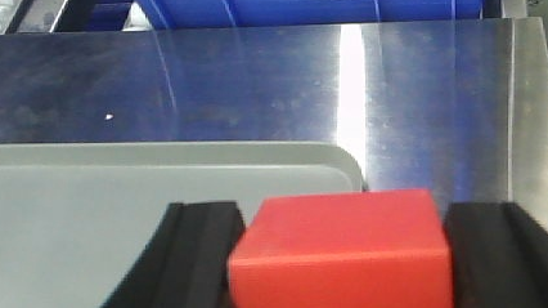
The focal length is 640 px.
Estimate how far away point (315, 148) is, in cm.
44.6
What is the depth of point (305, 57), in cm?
54.5
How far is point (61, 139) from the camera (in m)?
0.509
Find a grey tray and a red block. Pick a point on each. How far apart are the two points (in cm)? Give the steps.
Grey tray: pixel (39, 228), depth ≈ 44.4 cm
Red block: pixel (342, 277), depth ≈ 9.9 cm
Offset across the image ≈ 22.3 cm
Depth offset = 44.4 − 9.9 = 34.5 cm
Distance = √(offset across the image² + depth offset²) = √(22.3² + 34.5²) = 41.1 cm
